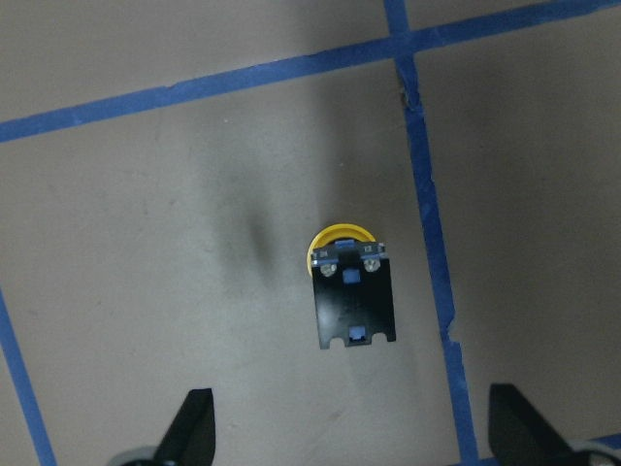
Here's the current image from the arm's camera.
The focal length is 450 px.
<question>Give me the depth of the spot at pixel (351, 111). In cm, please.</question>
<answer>22.5 cm</answer>
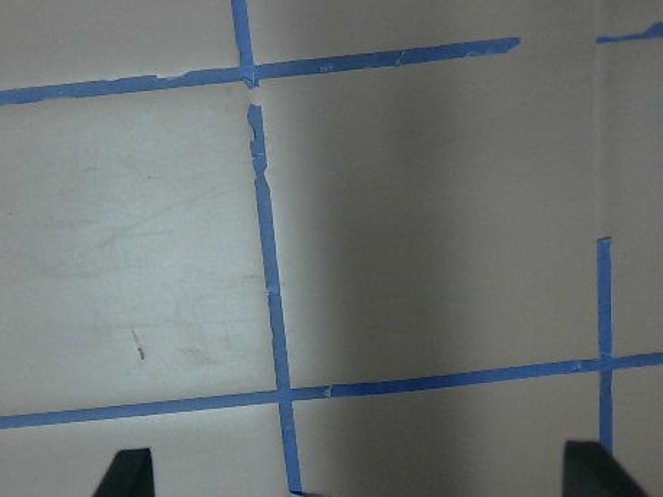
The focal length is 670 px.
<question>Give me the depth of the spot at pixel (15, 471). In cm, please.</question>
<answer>51.6 cm</answer>
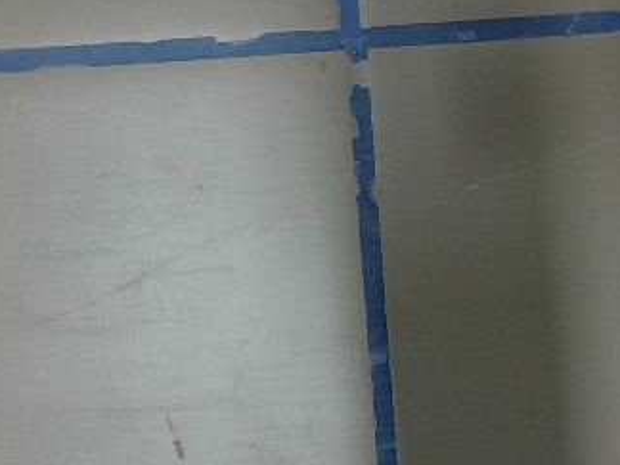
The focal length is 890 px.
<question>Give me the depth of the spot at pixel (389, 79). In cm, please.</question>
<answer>41.7 cm</answer>
